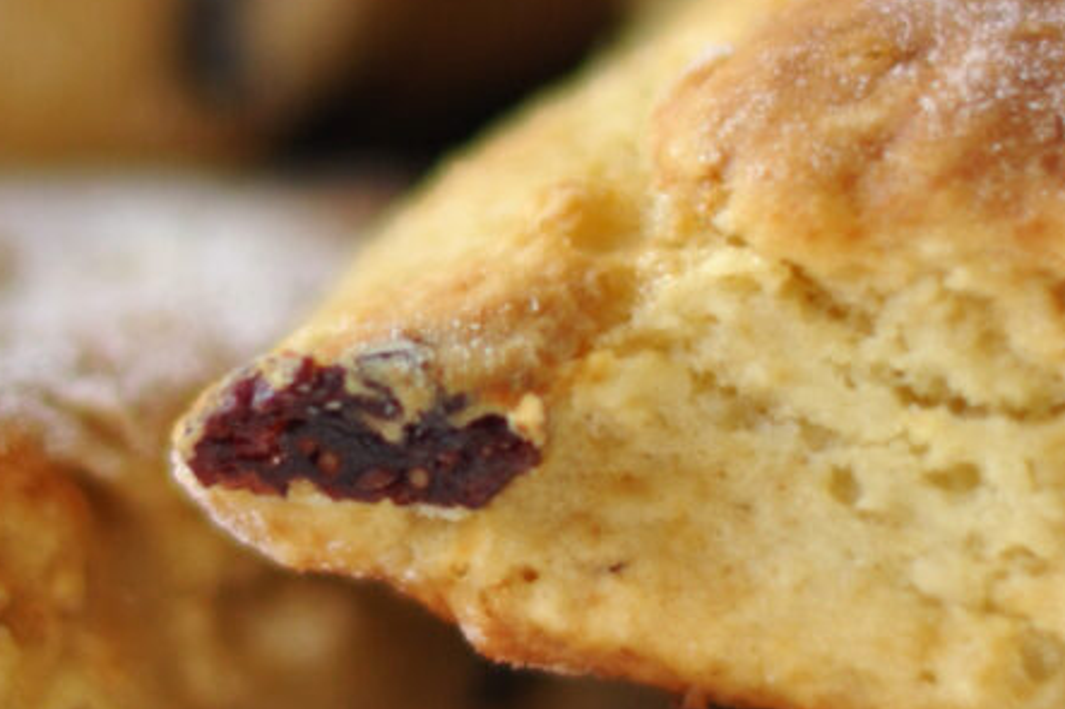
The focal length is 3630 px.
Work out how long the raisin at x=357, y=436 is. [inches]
~0.5 inches
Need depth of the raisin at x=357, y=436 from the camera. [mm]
~129 millimeters
